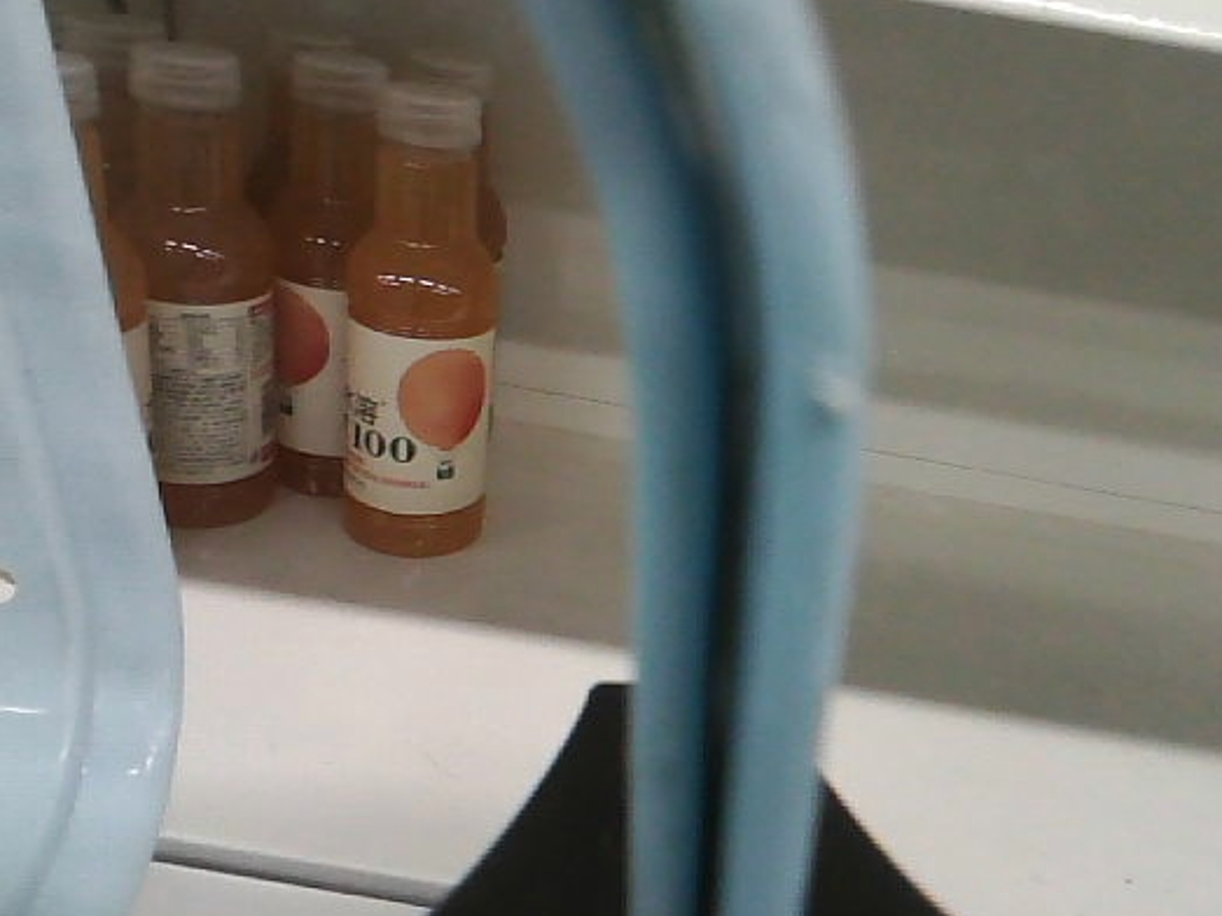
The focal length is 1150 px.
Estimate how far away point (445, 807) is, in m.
0.417
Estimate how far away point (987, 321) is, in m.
0.644
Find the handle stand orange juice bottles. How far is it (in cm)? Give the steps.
Location: (417, 332)
Edge pixels: (419, 557), (425, 83)
Apparent size = √((425 - 419)² + (557 - 83)²) = 474 px
Real size ≈ 21.3 cm
Depth = focal length × real size / apparent size = 1150 × 21.3 / 474 = 51.7 cm
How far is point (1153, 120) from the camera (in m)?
0.590
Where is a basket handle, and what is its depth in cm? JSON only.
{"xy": [734, 473], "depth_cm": 7.1}
